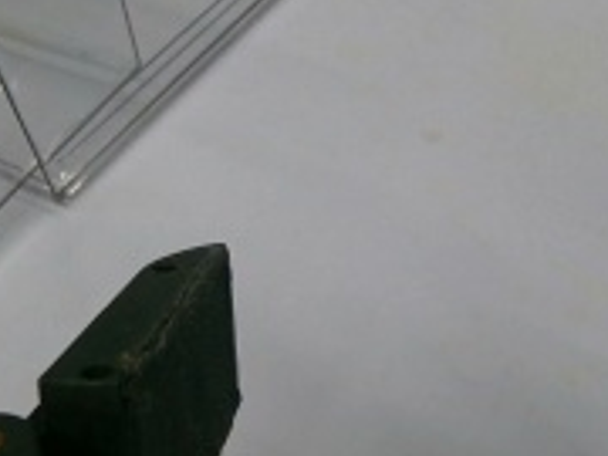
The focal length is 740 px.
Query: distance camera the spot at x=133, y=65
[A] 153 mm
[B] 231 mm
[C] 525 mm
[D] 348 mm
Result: [B] 231 mm
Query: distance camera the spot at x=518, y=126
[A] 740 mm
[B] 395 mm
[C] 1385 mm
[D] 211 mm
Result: [D] 211 mm
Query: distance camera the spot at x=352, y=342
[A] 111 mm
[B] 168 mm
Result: [B] 168 mm
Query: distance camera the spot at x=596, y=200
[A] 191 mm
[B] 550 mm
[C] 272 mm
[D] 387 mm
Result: [A] 191 mm
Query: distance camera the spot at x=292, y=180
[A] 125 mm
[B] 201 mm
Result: [B] 201 mm
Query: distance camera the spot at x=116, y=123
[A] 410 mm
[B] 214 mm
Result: [B] 214 mm
